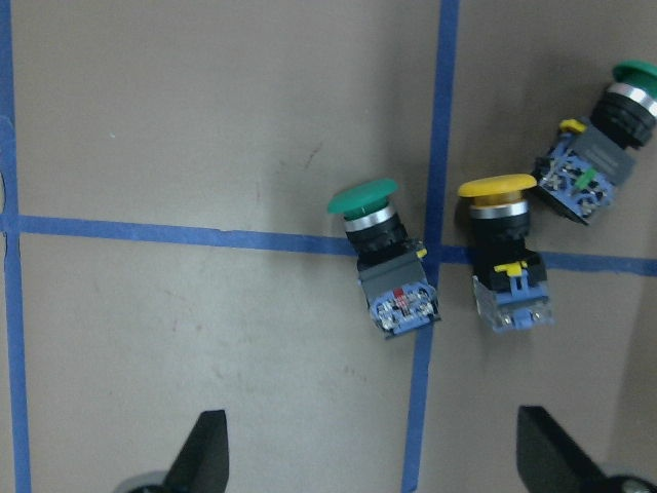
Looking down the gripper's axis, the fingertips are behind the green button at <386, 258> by 90 millimetres.
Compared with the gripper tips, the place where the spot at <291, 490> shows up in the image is lower.
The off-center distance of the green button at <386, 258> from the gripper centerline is 15 millimetres right.
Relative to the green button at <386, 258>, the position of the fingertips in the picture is lower.
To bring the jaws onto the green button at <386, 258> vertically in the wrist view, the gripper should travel 42 millimetres up.
